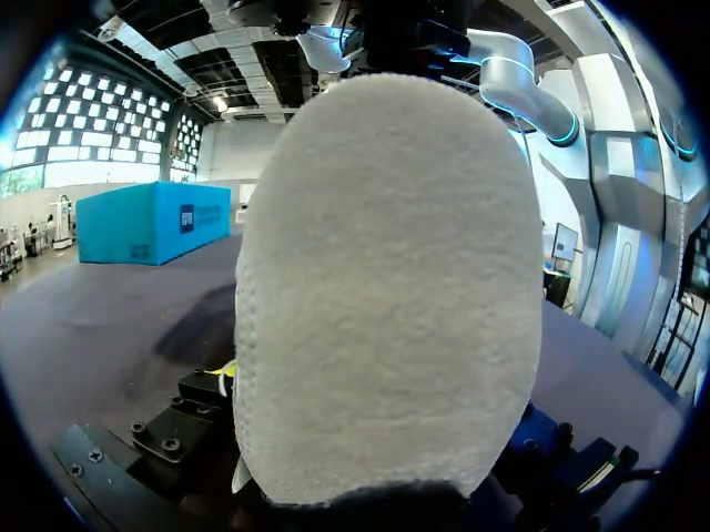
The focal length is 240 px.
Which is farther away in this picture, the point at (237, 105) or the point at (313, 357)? point at (237, 105)
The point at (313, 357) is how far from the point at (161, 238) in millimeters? 407
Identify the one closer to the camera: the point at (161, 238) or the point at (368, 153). point at (368, 153)
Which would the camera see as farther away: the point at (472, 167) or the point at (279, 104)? point at (279, 104)
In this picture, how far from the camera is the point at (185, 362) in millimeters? 120
